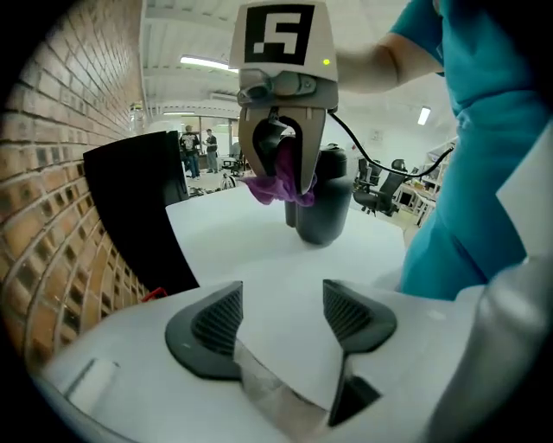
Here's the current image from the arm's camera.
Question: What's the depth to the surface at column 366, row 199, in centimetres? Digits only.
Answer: 160.3

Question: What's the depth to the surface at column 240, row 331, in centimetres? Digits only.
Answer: 14.2

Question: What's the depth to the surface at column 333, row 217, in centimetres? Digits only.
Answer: 26.8

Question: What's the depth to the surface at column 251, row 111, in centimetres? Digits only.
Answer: 11.2

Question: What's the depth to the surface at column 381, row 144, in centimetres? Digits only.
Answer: 300.8

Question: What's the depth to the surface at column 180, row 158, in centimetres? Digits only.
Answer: 43.8

